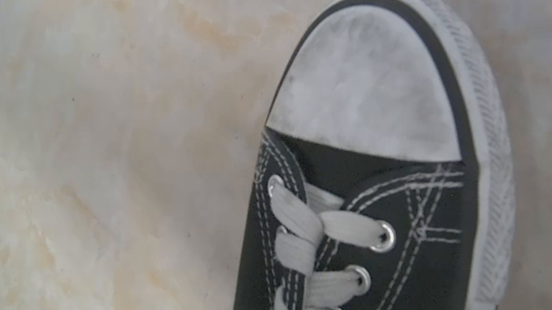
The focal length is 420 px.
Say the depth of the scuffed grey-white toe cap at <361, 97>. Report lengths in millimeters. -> 125
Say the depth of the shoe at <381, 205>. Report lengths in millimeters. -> 120
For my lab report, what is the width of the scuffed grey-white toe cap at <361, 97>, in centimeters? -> 5.2
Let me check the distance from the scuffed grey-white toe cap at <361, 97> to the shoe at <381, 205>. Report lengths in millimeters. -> 31
